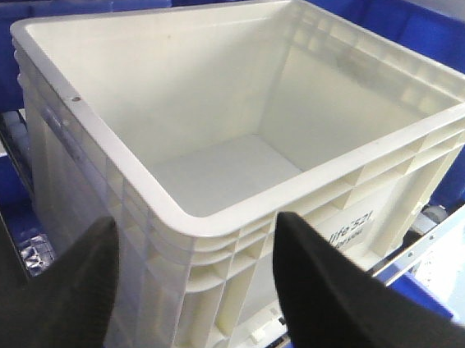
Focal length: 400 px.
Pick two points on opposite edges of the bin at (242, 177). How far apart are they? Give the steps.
Actual size ~ 41.9 cm
Endpoints: (36, 196), (454, 158)
Apparent size = sqrt((454 - 36)**2 + (196 - 158)**2) = 420 px
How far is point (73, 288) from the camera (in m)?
0.079
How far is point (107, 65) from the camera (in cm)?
42.4
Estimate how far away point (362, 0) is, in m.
0.828
